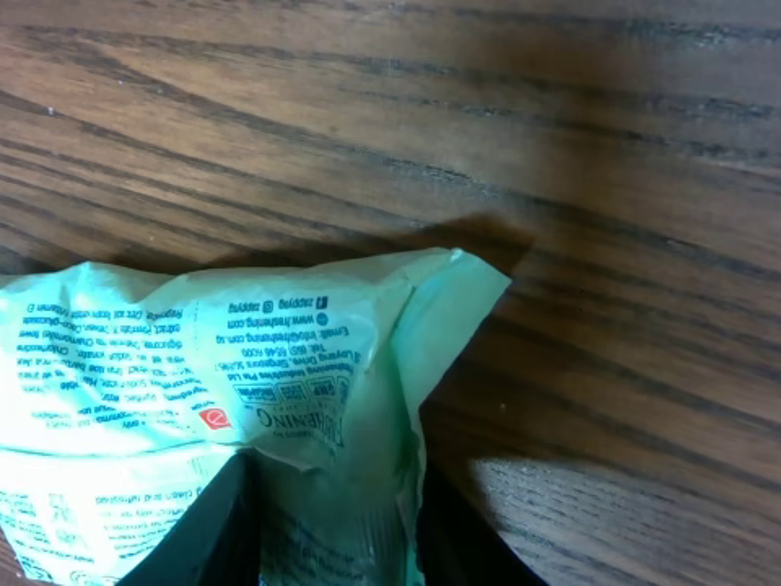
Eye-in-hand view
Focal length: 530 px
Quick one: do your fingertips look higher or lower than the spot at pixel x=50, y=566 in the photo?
Higher.
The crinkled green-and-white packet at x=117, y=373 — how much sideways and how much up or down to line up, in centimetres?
3.9 centimeters to the left, then 2.1 centimeters up.
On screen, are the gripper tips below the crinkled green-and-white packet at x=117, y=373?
Yes.
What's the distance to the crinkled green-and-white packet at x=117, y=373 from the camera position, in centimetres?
About 9.0 centimeters.
